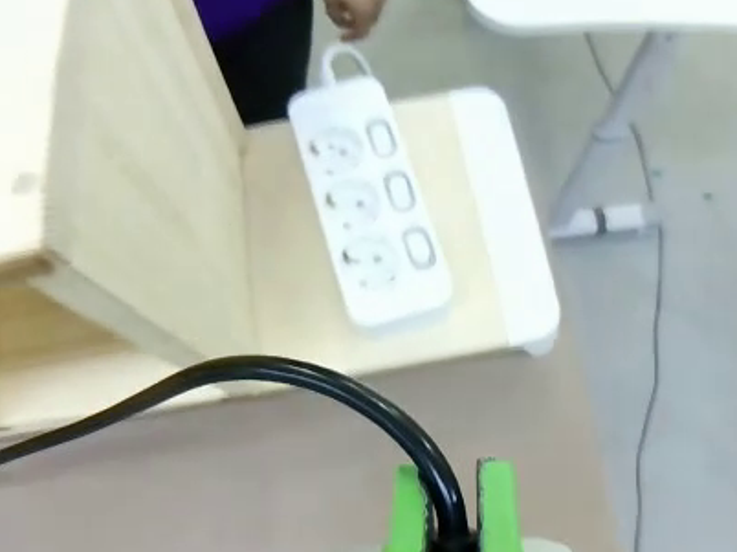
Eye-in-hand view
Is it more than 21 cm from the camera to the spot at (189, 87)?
yes
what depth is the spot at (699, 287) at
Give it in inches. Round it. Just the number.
56
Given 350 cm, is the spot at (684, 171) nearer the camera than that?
yes
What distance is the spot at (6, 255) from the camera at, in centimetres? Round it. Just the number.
16
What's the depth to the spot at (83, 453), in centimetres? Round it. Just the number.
48
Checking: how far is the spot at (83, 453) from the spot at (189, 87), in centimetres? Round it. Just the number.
30
